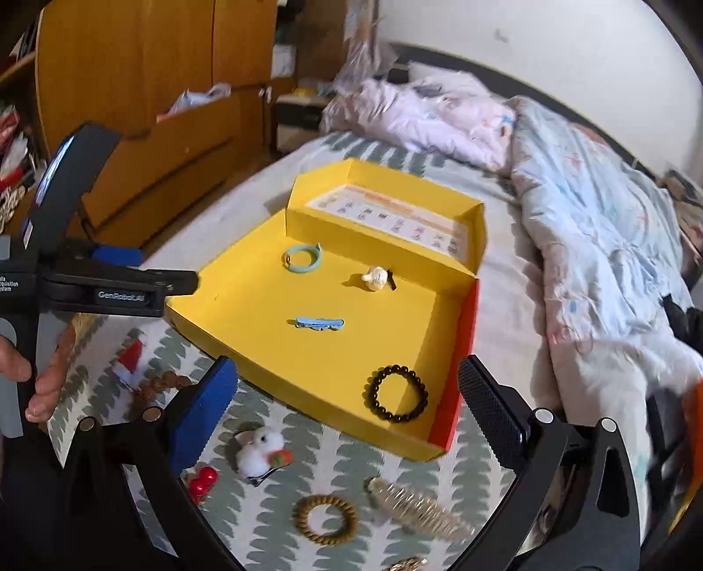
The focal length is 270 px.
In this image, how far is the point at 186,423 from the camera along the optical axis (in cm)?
6.5

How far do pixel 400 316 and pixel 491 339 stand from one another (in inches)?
5.62

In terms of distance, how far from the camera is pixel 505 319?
0.375m

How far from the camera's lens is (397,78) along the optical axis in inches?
47.53

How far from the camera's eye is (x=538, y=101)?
0.988 meters

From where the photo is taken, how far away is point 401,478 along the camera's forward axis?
215 millimetres

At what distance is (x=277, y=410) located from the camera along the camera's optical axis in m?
0.265

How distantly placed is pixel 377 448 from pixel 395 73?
1.675 metres

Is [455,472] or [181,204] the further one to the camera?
[181,204]

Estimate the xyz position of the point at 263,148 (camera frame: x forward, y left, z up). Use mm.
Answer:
(1591, 551, 890)

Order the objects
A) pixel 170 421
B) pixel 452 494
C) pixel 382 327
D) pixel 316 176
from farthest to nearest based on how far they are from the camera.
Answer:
1. pixel 316 176
2. pixel 382 327
3. pixel 452 494
4. pixel 170 421

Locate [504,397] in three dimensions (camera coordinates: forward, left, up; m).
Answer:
(0.076, -0.054, -0.039)

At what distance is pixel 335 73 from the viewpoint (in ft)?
4.470

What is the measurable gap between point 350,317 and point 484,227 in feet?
0.881

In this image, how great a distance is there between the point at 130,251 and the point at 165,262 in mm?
209

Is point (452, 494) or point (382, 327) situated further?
point (382, 327)

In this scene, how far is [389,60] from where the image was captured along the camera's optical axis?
1039mm

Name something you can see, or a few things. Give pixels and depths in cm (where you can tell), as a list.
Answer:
- red-and-white Santa hat clip [130, 358]: 24.7 cm
- light-blue ring band [301, 258]
- gold spiral clip [418, 510]: 17.3 cm
- white bunny clip [260, 448]: 20.9 cm
- black bead bracelet [398, 393]
- tan bead bracelet [325, 519]
